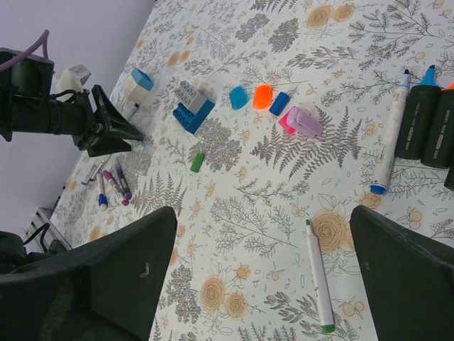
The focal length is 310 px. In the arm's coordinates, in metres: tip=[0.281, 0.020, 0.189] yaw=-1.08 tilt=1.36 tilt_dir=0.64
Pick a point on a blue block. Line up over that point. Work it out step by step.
Blue block: at (281, 101)
Where the gripper would land: (378, 262)
Error right in the image: about -0.093 m
Error up in the image: about 0.219 m
Image right, in the arm's axes = (cos(yaw), sin(yaw)) = (cos(-1.08), sin(-1.08)) = (0.471, -0.882)
Image up, in the arm's axes = (-sin(yaw), cos(yaw)) = (0.882, 0.471)
Move = error right * image right + error up * image up = -0.093 * (0.471, -0.882) + 0.219 * (0.882, 0.471) = (0.149, 0.185) m
Goal = tip + move = (0.281, 0.020) + (0.149, 0.185) = (0.430, 0.205) m
Distance to move = sqrt(0.149^2 + 0.185^2) = 0.238 m
Lined up before moving (within 0.02 m)? 0.238 >= 0.02, so no
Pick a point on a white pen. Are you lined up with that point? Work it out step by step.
White pen: at (379, 182)
Where the gripper would land: (378, 262)
Error right in the image: about 0.017 m
Error up in the image: about 0.072 m
Image right, in the arm's axes = (cos(yaw), sin(yaw)) = (cos(-1.08), sin(-1.08)) = (0.471, -0.882)
Image up, in the arm's axes = (-sin(yaw), cos(yaw)) = (0.882, 0.471)
Move = error right * image right + error up * image up = 0.017 * (0.471, -0.882) + 0.072 * (0.882, 0.471) = (0.072, 0.019) m
Goal = tip + move = (0.281, 0.020) + (0.072, 0.019) = (0.353, 0.039) m
Distance to move = sqrt(0.072^2 + 0.019^2) = 0.074 m
Lined up (within 0.02 m)? 0.074 >= 0.02, so no
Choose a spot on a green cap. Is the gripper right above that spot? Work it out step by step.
Green cap: at (327, 327)
Where the gripper would land: (378, 262)
Error right in the image: about -0.055 m
Error up in the image: about -0.056 m
Image right, in the arm's axes = (cos(yaw), sin(yaw)) = (cos(-1.08), sin(-1.08)) = (0.471, -0.882)
Image up, in the arm's axes = (-sin(yaw), cos(yaw)) = (0.882, 0.471)
Move = error right * image right + error up * image up = -0.055 * (0.471, -0.882) + (-0.056) * (0.882, 0.471) = (-0.075, 0.022) m
Goal = tip + move = (0.281, 0.020) + (-0.075, 0.022) = (0.206, 0.042) m
Distance to move = sqrt((-0.075)^2 + 0.022^2) = 0.078 m
Lined up (within 0.02 m)? 0.078 >= 0.02, so no
